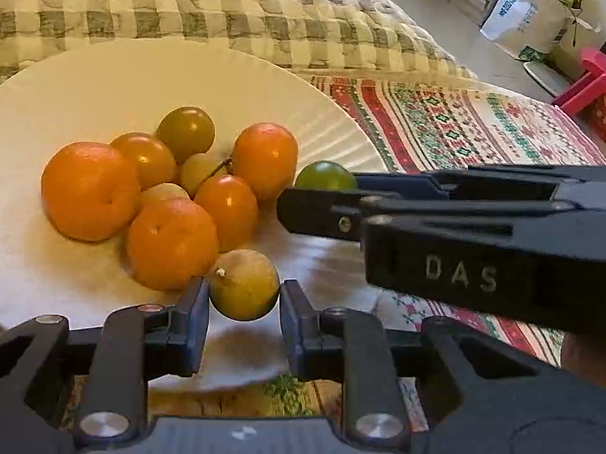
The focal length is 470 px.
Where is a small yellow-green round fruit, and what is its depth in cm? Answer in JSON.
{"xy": [244, 280], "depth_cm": 14.6}
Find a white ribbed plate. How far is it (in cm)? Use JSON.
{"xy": [102, 92], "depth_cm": 25.0}
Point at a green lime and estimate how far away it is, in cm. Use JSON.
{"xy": [313, 176], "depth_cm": 18.4}
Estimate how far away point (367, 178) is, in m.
0.190
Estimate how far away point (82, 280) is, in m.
0.179
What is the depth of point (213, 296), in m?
0.150
